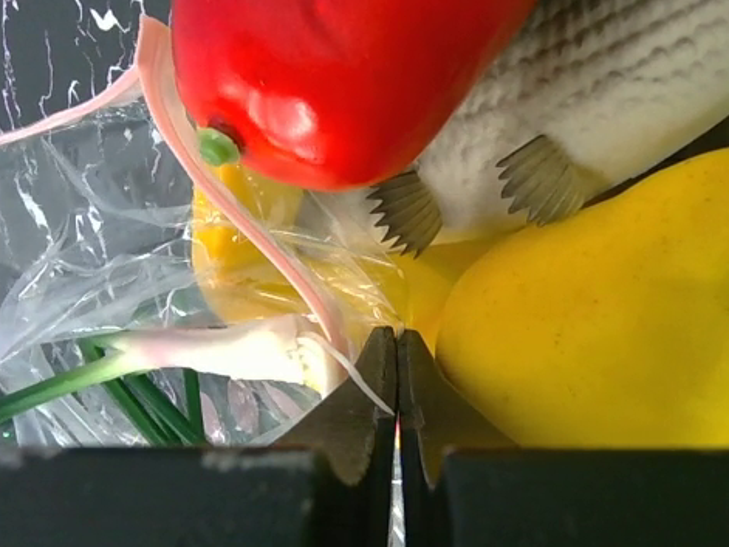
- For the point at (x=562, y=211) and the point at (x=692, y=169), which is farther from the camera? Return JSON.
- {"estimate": "point at (x=562, y=211)"}
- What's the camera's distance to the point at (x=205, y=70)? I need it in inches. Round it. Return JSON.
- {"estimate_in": 3}
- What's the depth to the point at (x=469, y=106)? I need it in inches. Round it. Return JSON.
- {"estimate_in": 5}
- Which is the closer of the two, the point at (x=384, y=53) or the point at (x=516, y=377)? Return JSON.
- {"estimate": "point at (x=384, y=53)"}
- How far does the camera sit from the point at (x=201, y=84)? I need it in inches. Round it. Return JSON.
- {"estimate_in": 3}
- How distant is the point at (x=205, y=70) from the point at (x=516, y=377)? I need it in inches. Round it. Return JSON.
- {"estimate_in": 3}
